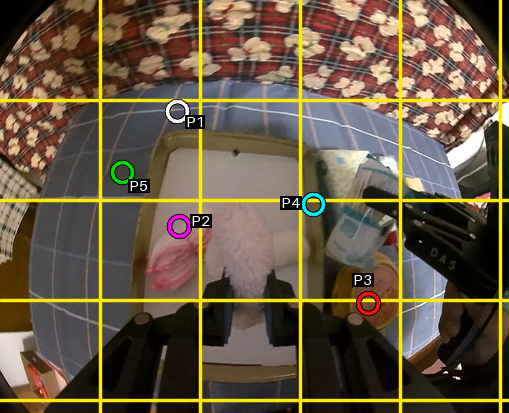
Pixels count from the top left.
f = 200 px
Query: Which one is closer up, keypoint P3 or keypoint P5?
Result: Keypoint P3.
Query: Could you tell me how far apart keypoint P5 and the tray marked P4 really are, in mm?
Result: 279mm.
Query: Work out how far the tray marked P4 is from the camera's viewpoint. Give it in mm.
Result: 223mm.
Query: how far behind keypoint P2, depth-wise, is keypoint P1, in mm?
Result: 102mm.
